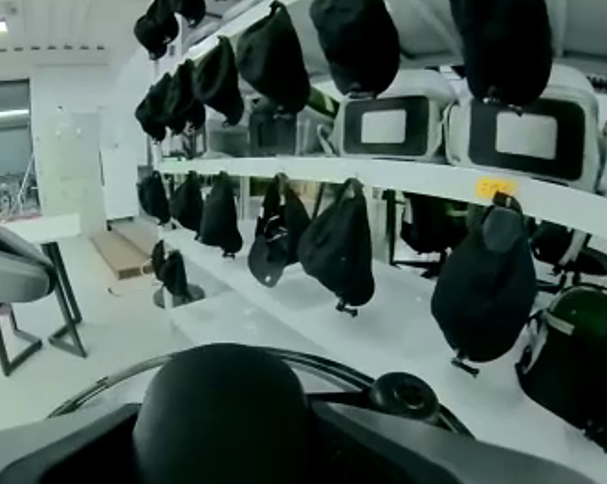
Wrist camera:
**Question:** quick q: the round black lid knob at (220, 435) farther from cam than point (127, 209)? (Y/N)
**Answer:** N

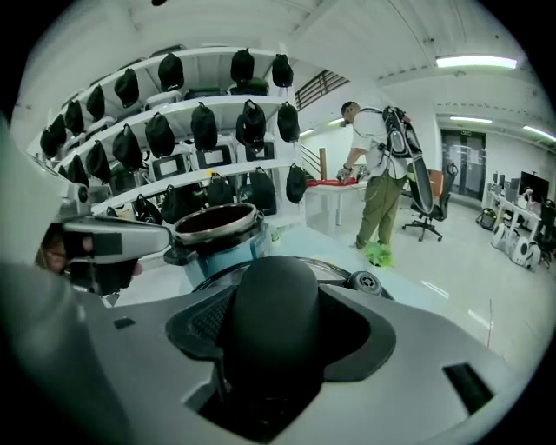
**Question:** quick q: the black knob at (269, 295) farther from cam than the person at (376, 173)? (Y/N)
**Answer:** N

